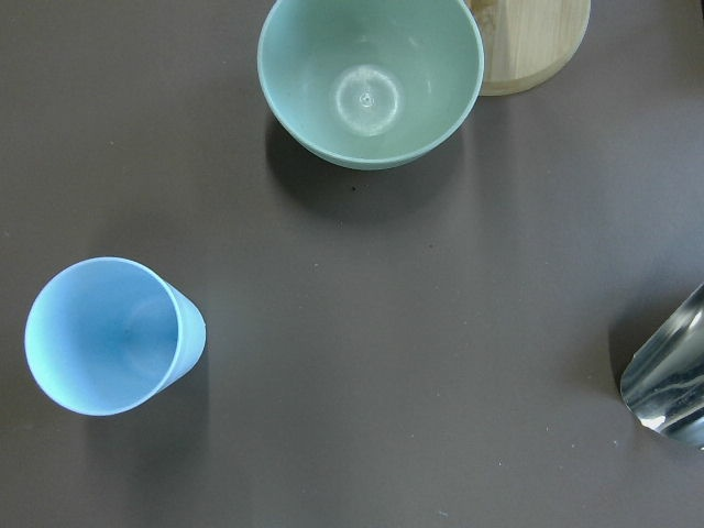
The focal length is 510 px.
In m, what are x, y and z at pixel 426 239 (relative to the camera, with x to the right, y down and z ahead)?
(0.049, -0.016, 0.341)

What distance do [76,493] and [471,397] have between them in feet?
0.831

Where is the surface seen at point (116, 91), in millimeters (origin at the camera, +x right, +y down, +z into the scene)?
(-166, -120, 356)

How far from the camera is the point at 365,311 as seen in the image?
1.093ft

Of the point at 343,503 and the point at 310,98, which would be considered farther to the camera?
the point at 310,98

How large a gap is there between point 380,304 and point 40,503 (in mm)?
244

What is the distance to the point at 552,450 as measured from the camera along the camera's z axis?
0.320 meters

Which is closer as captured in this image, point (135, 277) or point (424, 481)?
point (135, 277)

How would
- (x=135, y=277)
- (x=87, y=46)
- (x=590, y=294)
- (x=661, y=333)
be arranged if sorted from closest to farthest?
(x=135, y=277), (x=661, y=333), (x=590, y=294), (x=87, y=46)

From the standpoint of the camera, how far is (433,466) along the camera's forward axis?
31.8cm

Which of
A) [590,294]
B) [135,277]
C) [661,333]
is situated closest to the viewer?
[135,277]

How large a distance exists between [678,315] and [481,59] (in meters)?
0.194

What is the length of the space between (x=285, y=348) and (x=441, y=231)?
0.424 ft

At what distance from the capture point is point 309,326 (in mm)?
331

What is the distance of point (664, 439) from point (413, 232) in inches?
8.15

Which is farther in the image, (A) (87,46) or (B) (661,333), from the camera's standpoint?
(A) (87,46)

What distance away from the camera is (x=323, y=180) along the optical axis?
347 mm

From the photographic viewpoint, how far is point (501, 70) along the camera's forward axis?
0.350 m

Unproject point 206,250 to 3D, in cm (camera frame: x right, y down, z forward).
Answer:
(-9.8, -0.8, 33.9)

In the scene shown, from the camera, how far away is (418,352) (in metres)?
0.329

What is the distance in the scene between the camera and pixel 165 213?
0.342 meters

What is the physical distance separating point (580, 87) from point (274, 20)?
21.6cm

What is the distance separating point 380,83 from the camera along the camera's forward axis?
0.352 meters
